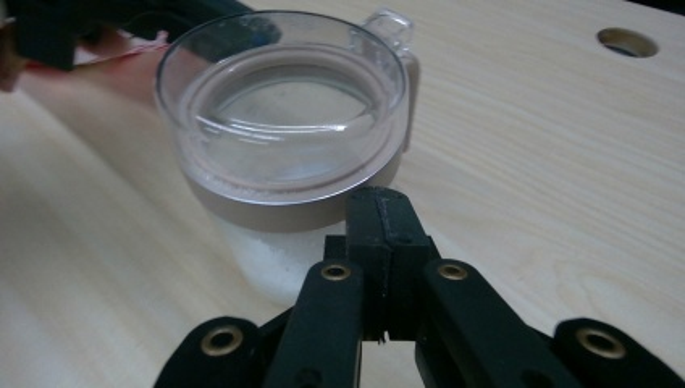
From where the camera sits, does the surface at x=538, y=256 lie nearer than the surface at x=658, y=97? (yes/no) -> Yes.
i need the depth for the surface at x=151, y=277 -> The camera is separated from the surface at x=151, y=277 by 0.181 m.
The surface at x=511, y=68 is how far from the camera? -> The z-distance from the camera to the surface at x=511, y=68 is 0.291 m.
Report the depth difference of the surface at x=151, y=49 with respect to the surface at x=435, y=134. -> The offset in depth of the surface at x=151, y=49 relative to the surface at x=435, y=134 is 0.063 m.
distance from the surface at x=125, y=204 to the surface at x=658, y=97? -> Between the surface at x=125, y=204 and the surface at x=658, y=97, the distance is 0.386 m.
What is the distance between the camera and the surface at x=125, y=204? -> Measured from the camera, the surface at x=125, y=204 is 0.209 m away.
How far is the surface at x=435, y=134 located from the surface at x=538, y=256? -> The straight-line distance between the surface at x=435, y=134 and the surface at x=538, y=256 is 0.101 m.
